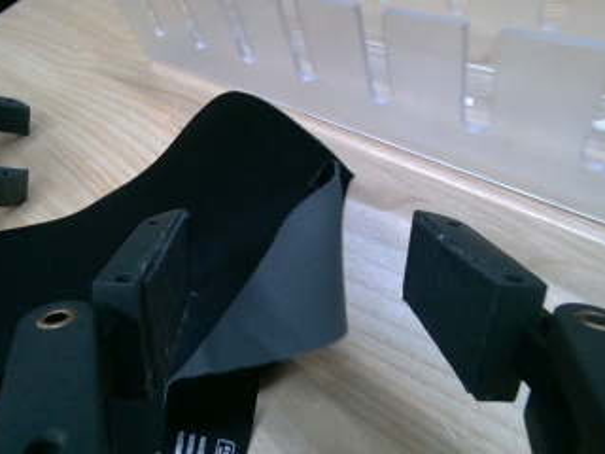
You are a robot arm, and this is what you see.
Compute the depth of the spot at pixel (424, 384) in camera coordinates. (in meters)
approx. 0.138 m
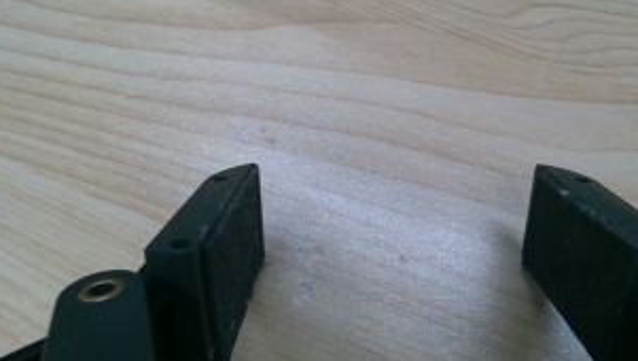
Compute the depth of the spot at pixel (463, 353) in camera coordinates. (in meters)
approx. 0.095 m
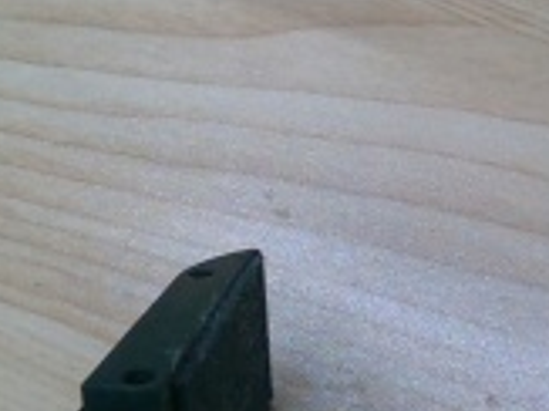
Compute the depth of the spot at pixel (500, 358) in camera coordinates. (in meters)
approx. 0.105 m
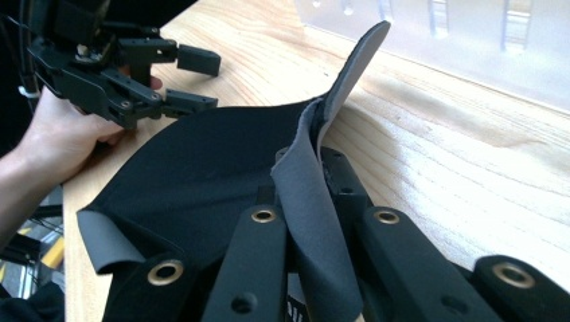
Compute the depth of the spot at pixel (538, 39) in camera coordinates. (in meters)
approx. 0.128 m
